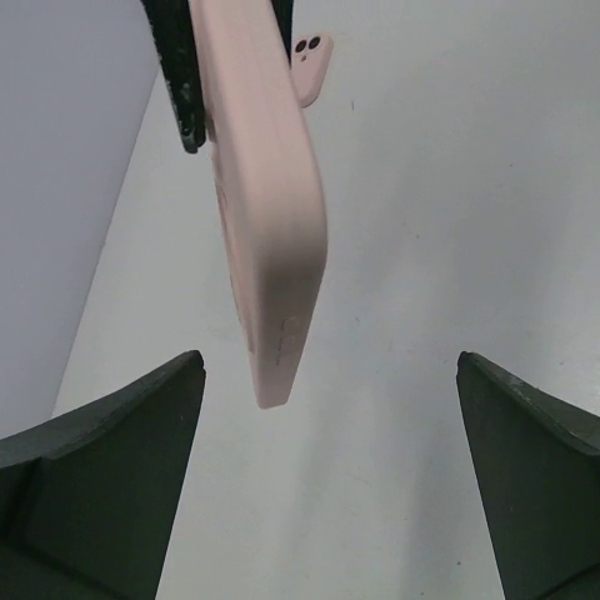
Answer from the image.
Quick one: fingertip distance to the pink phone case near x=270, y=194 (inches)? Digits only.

3.3

